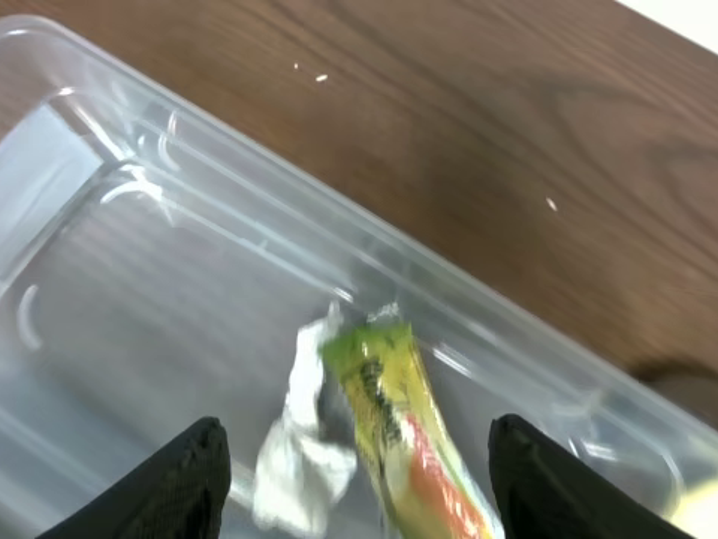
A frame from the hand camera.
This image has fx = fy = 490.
**Question:** How much farther forward along the gripper's pointing direction is the wrapper located at (430,493) than the fingertips? No need to be exact.
**Answer:** 3 inches

**Question:** sideways and vertical correction to aim the gripper at the wrapper located at (430,493)? No need to be exact.
**Answer:** right: 1 inch; down: 5 inches

